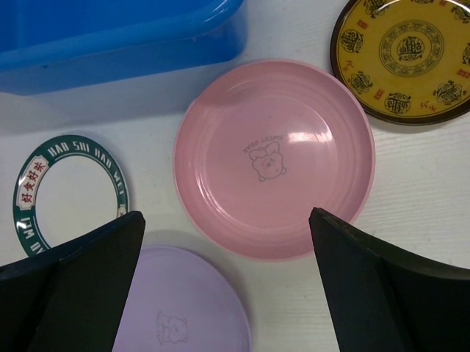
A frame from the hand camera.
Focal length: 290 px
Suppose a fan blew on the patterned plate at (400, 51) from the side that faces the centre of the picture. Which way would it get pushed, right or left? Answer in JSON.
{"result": "right"}
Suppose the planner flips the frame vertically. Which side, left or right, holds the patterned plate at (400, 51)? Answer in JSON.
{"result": "right"}
